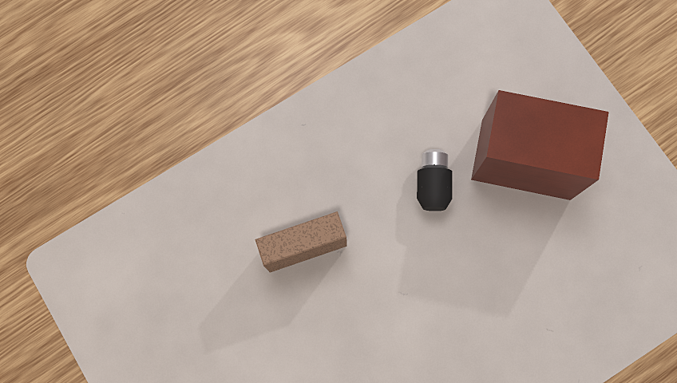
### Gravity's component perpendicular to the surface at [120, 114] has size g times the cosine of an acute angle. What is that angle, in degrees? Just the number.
0

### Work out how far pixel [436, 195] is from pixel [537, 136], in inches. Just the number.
2.9

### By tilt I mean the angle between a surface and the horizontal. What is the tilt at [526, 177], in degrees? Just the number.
90

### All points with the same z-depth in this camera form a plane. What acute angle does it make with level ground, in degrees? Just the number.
12

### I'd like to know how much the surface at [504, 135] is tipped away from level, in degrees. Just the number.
0

